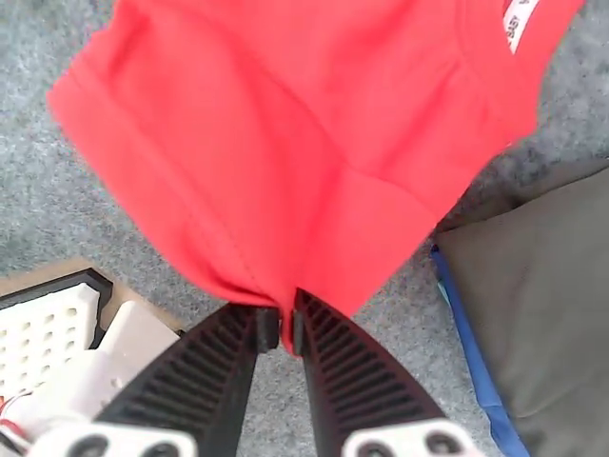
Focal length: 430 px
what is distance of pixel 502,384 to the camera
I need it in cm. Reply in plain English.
Relative to the camera, pixel 502,384 sits at a depth of 20.7 cm.
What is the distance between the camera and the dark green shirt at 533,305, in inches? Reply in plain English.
The distance between the lens and the dark green shirt at 533,305 is 7.7 in.
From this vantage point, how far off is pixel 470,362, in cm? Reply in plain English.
Looking through the camera, pixel 470,362 is about 22.9 cm away.
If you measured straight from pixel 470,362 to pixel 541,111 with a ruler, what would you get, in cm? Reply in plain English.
distance from pixel 470,362 to pixel 541,111 is roughly 13.5 cm
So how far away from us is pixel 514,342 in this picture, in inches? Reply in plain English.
In this image, the depth of pixel 514,342 is roughly 7.8 in.
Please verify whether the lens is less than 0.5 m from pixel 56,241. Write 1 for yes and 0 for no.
1
